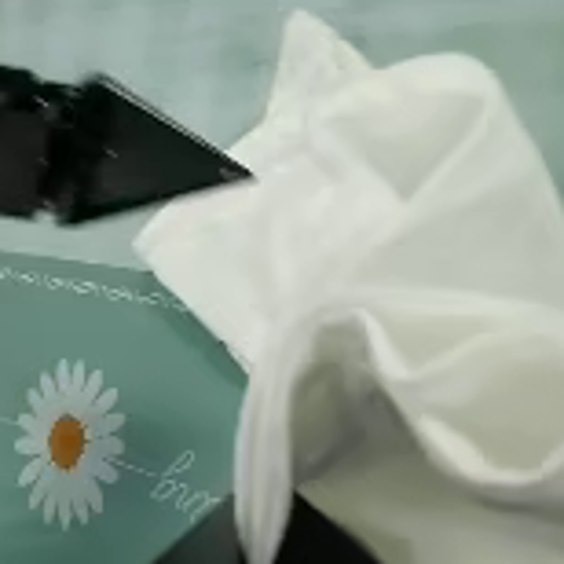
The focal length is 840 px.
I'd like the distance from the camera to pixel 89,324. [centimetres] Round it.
That's 61 centimetres.
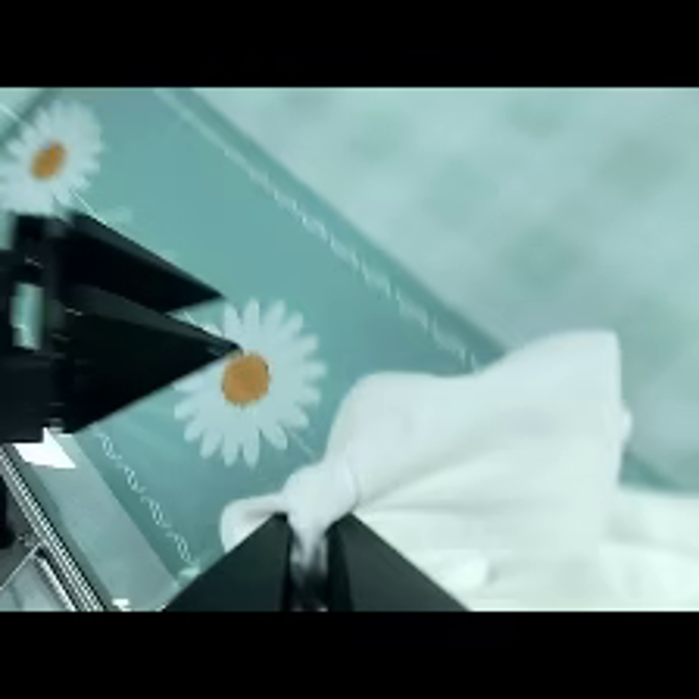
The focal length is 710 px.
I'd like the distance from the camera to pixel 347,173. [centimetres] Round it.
That's 50 centimetres.
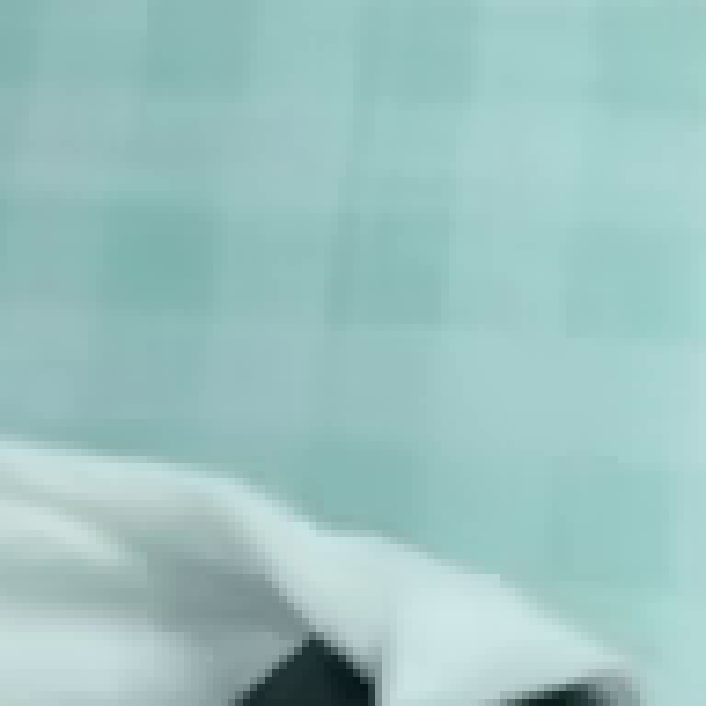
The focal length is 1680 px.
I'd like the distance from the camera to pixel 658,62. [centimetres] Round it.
That's 55 centimetres.
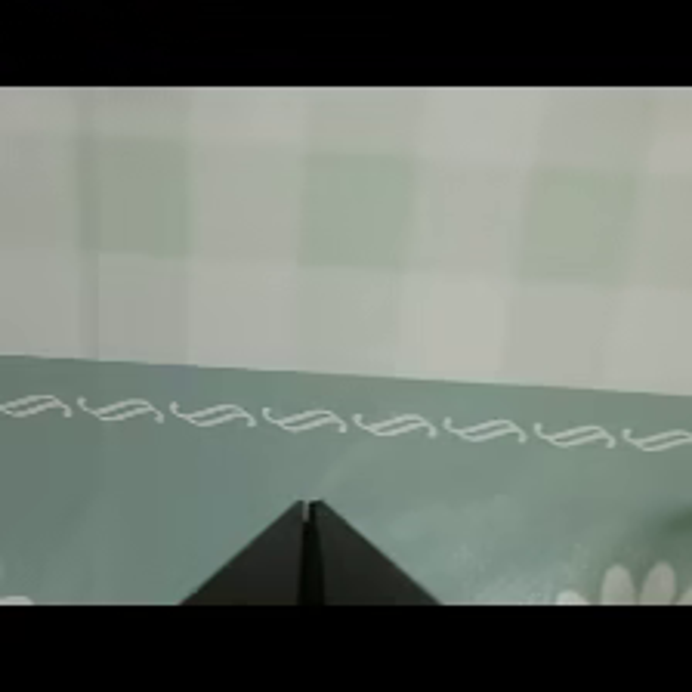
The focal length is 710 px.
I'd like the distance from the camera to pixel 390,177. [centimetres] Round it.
That's 26 centimetres.
